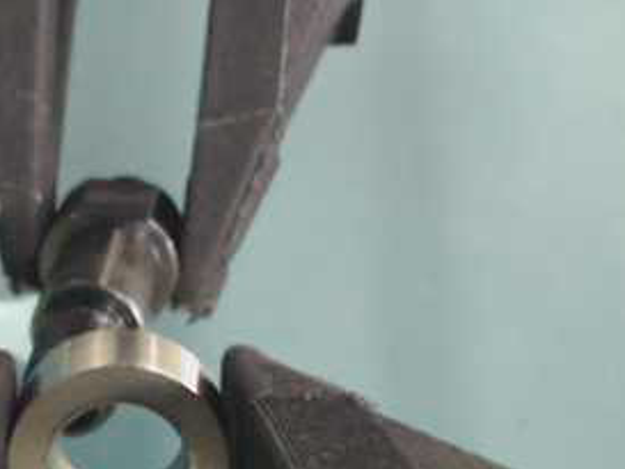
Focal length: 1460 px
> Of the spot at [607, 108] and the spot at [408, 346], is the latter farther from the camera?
nope
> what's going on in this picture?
a pair of dark gripper jaws at the top holds a shiny metal part, right by a silvery metal ring near another set of dark jaws, all against a plain pale blue-green background.
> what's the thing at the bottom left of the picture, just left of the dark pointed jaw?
a thick metal ring
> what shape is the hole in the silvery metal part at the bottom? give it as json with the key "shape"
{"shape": "round"}
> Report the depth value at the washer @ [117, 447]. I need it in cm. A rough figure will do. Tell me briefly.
Measured from the camera, the washer @ [117, 447] is 32 cm away.
